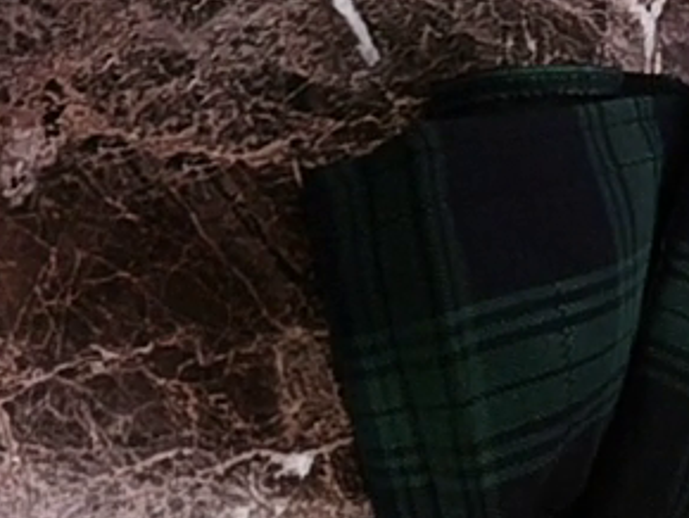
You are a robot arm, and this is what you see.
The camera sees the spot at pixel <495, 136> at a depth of 0.174 m.
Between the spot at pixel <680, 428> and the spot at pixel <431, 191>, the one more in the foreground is the spot at pixel <431, 191>.
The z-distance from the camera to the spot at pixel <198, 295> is 0.182 m.
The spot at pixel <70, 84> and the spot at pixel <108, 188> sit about 0.023 m from each other.
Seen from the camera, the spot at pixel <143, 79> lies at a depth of 0.171 m.
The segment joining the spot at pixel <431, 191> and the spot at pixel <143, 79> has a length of 0.067 m.
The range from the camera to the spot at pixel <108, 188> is 0.169 m.
